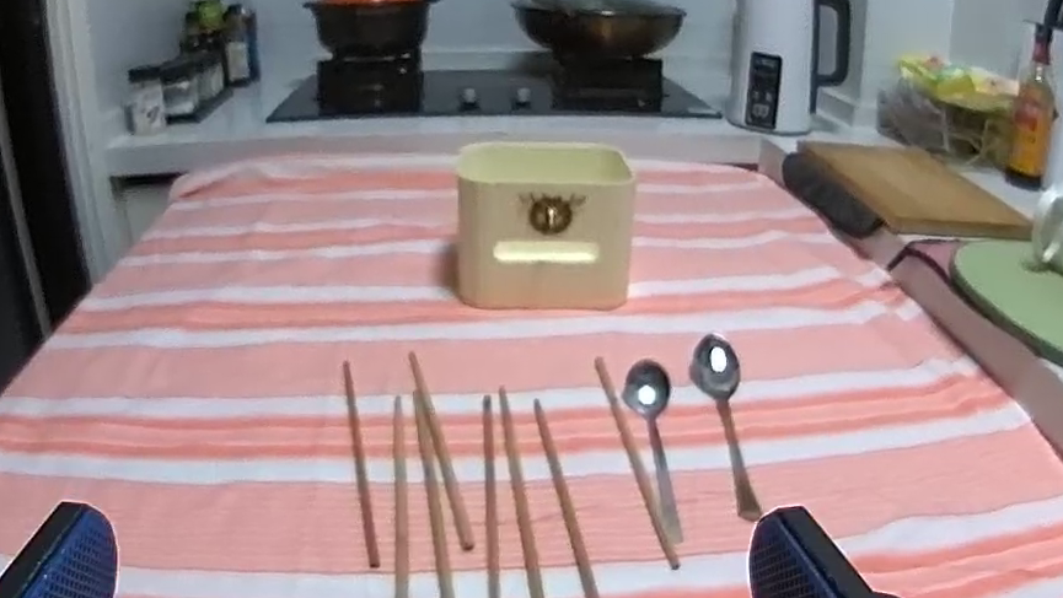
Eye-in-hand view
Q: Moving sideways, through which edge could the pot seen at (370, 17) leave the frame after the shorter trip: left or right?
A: left
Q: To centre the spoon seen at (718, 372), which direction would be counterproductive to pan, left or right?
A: left
